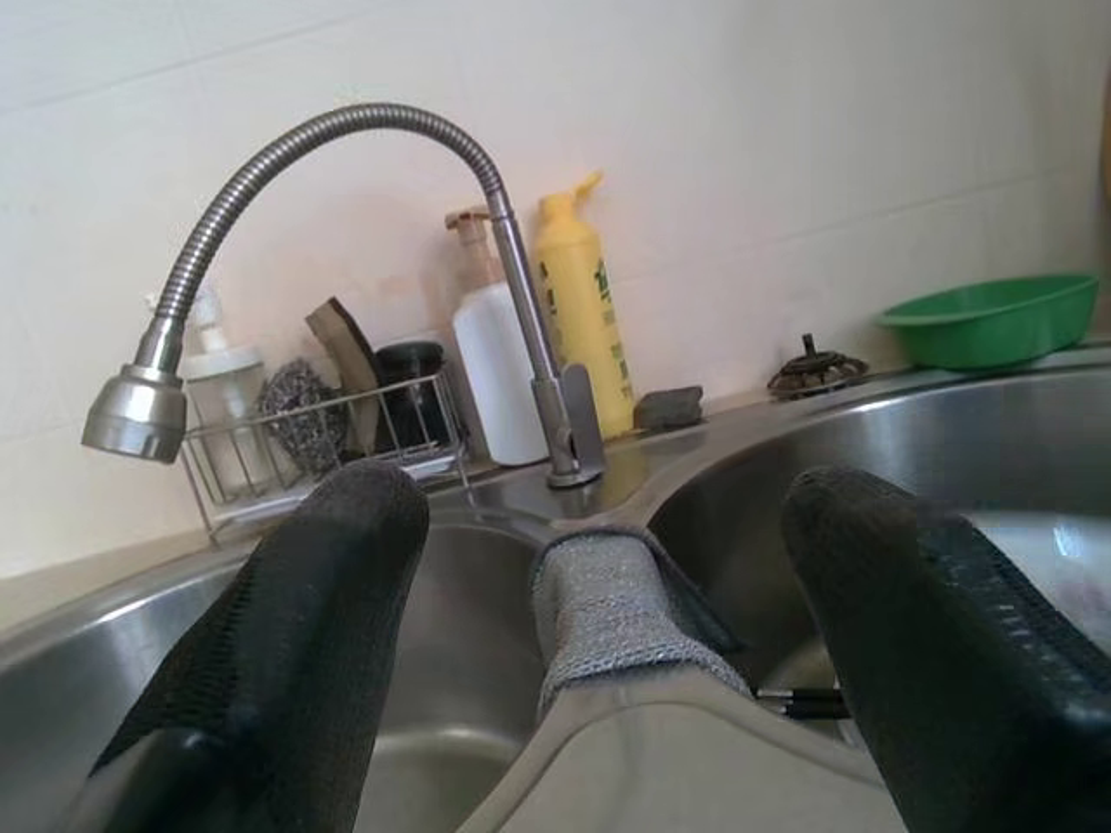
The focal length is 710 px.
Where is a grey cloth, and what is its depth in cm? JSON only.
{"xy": [618, 611], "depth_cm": 28.5}
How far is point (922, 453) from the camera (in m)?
0.466
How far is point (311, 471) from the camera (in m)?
0.518
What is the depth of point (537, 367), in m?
0.454
